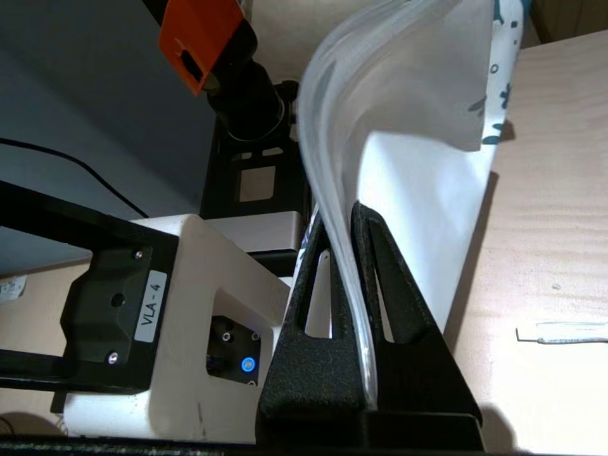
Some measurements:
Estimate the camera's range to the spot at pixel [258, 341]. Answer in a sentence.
The camera sees the spot at pixel [258, 341] at a depth of 468mm.
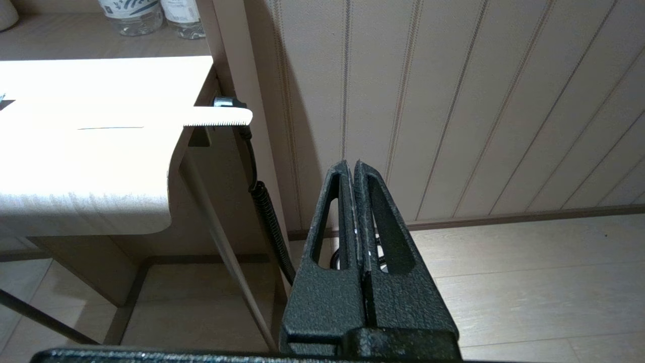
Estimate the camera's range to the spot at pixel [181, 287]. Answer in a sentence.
The camera sees the spot at pixel [181, 287] at a depth of 996mm.
